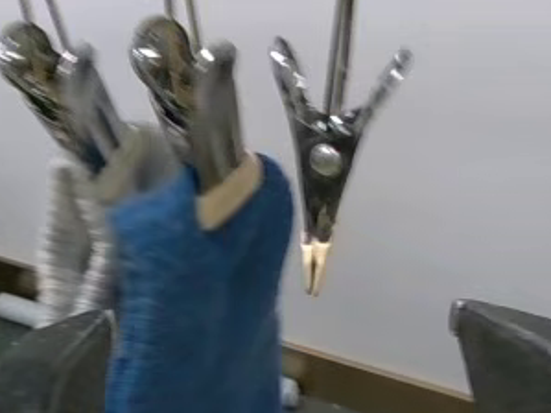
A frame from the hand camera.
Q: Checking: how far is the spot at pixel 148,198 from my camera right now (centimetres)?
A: 20.0cm
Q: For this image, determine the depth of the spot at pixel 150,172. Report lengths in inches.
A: 8.6in
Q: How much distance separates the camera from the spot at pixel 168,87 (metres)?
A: 0.179m
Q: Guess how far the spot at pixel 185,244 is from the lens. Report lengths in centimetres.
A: 20.1cm
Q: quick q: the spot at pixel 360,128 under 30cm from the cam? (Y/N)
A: Y
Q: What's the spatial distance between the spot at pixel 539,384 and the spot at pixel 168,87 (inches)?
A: 4.8in
